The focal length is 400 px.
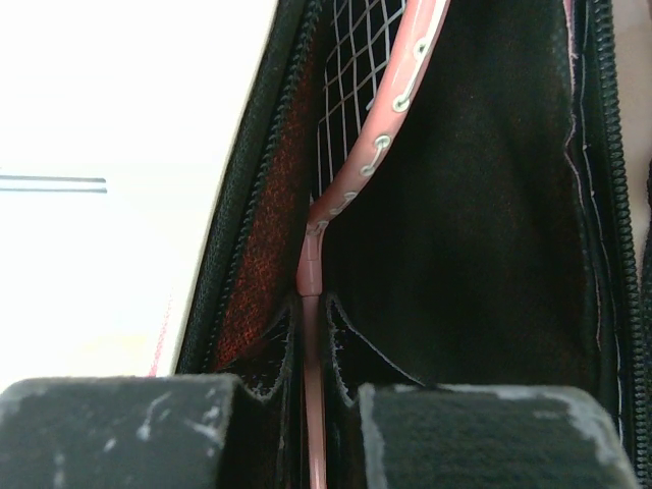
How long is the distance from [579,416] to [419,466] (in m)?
0.014

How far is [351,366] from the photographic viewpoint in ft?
0.271

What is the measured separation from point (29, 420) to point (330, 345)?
6.9cm

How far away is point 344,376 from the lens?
77 millimetres

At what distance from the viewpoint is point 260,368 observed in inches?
3.18

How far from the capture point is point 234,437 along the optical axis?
0.032 metres

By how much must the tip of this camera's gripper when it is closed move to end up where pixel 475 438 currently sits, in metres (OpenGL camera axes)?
(0.015, 0.005, 0.118)

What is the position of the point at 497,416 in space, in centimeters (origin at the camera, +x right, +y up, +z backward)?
(1.4, -1.4, -3.2)

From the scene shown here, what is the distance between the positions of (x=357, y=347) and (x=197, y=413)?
0.065m

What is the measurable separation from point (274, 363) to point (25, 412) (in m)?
0.055

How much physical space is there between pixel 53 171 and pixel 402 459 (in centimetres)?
76.3

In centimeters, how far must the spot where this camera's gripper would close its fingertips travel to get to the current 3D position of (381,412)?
11.7

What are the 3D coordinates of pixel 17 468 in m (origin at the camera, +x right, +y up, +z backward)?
(-0.023, -0.016, -0.029)

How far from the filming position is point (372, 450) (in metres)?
0.032

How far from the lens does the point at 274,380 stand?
7.5cm

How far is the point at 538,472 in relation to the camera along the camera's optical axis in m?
0.030

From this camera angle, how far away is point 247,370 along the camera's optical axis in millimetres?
80

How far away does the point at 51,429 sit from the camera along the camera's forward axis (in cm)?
3.1

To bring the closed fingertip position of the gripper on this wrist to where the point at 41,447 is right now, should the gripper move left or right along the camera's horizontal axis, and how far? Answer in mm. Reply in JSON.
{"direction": "left", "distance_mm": 18}

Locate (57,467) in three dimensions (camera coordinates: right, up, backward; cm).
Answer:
(-2.0, -1.6, -2.9)
